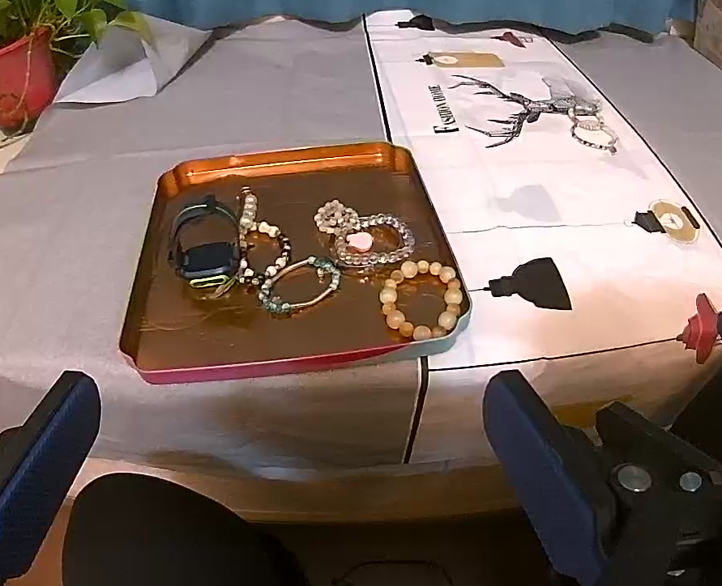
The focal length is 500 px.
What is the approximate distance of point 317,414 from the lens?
14.16 inches

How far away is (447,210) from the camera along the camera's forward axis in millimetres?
441

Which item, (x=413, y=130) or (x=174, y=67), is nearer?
(x=413, y=130)

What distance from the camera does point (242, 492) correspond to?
1.980 ft

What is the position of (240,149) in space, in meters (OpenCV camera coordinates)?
(-0.133, -0.159, 0.525)

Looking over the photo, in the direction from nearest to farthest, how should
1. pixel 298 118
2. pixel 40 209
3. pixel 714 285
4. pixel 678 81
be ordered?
pixel 714 285
pixel 40 209
pixel 298 118
pixel 678 81

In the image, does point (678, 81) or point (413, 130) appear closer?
point (413, 130)

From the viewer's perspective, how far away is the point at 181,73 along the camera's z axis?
687 millimetres

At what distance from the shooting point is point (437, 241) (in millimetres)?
408

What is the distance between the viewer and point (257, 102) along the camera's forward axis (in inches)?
23.68

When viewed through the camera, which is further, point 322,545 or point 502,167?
point 322,545

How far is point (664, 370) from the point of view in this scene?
354 millimetres

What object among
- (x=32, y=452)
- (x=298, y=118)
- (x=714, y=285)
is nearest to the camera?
(x=32, y=452)

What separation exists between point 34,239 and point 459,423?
441 mm

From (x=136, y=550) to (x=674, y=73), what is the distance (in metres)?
0.95

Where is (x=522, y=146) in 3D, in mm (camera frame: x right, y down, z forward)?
(181, -155, 512)

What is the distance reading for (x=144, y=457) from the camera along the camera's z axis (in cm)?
42.5

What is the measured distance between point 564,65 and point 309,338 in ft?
1.98

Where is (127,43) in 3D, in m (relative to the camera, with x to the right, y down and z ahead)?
(-0.342, -0.370, 0.616)

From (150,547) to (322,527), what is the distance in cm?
54.6

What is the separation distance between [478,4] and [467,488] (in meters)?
0.73

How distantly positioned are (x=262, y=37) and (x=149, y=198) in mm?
461

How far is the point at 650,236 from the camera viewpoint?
16.27 inches
